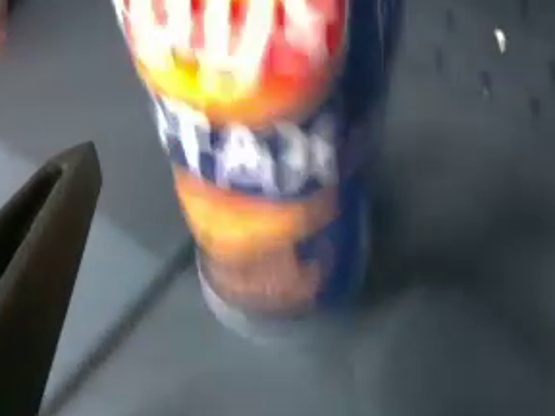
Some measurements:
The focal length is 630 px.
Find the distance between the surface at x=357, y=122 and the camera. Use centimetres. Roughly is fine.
The camera sees the surface at x=357, y=122 at a depth of 13 centimetres.
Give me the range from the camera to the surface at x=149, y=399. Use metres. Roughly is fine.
The distance from the camera to the surface at x=149, y=399 is 0.24 metres.
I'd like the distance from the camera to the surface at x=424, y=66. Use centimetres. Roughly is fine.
The surface at x=424, y=66 is at a depth of 31 centimetres.
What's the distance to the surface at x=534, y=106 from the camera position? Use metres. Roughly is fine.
Along the camera's viewing axis, the surface at x=534, y=106 is 0.29 metres out.
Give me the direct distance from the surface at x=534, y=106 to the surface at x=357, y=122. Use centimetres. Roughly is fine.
The distance from the surface at x=534, y=106 to the surface at x=357, y=122 is 19 centimetres.
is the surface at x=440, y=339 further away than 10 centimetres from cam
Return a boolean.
True
